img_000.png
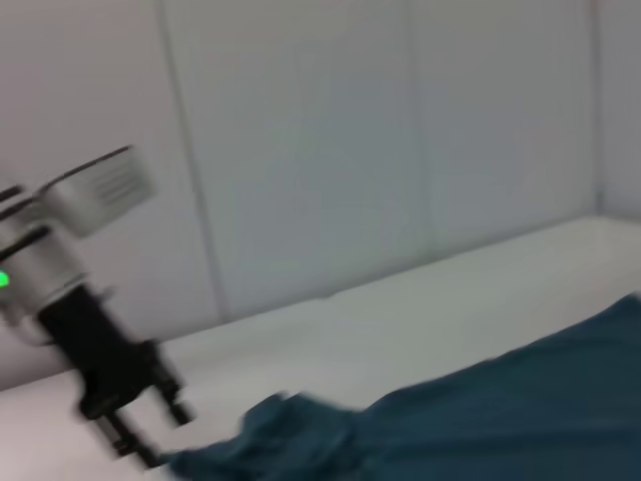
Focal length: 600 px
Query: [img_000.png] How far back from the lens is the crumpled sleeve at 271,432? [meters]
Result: approximately 0.575 m
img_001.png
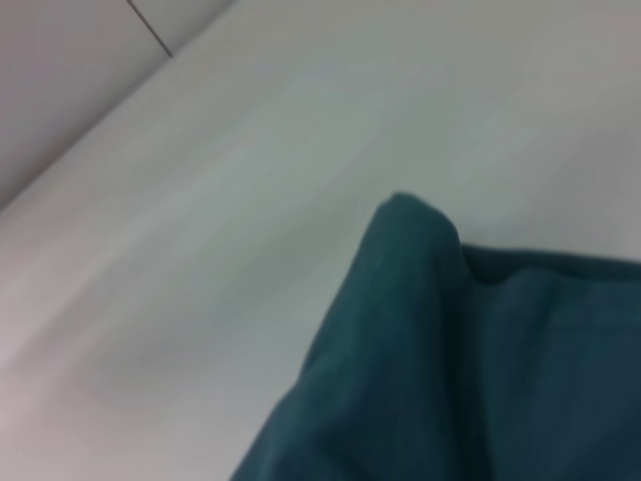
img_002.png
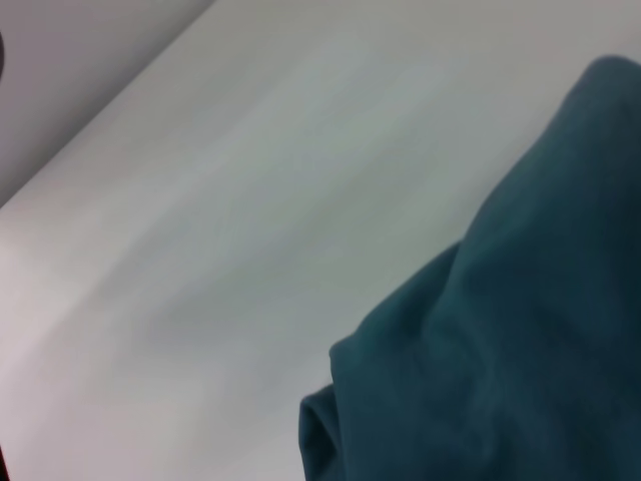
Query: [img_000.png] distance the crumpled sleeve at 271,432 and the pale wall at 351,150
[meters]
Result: approximately 0.507 m
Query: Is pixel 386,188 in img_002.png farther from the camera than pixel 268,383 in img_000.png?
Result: no
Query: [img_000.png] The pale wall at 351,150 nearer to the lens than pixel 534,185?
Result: yes
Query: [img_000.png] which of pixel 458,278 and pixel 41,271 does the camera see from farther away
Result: pixel 458,278
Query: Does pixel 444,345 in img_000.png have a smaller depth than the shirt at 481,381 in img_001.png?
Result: no
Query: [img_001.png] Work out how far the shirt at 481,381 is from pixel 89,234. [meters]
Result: approximately 0.389 m
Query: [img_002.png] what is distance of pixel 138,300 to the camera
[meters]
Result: approximately 0.431 m
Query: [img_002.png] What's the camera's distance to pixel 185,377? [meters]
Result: approximately 0.362 m
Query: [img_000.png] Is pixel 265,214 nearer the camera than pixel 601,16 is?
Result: yes
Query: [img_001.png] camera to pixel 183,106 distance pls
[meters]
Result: approximately 0.599 m
